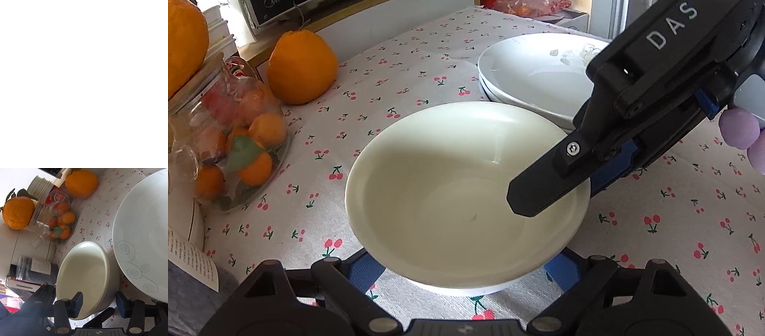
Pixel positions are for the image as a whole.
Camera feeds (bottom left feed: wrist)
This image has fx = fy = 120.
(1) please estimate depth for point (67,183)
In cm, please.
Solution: About 31.1 cm
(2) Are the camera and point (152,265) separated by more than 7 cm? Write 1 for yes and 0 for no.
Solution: 1
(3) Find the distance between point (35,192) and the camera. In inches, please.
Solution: About 13.3 in
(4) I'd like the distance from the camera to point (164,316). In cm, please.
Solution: About 5.6 cm
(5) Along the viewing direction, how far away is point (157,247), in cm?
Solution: About 12.7 cm
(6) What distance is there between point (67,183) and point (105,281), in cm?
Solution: About 30.7 cm
